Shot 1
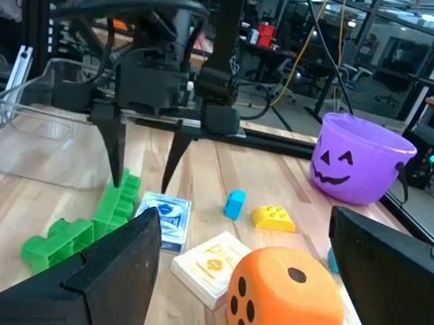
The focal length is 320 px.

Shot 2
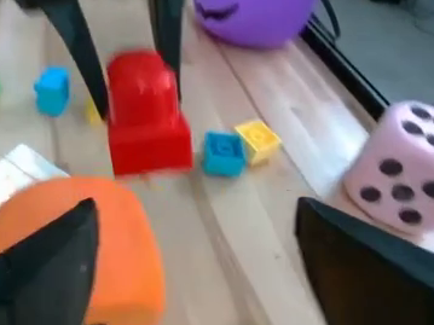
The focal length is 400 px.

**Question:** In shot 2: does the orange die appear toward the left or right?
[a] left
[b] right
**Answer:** a

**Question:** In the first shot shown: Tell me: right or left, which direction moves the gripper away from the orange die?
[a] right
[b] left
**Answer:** b

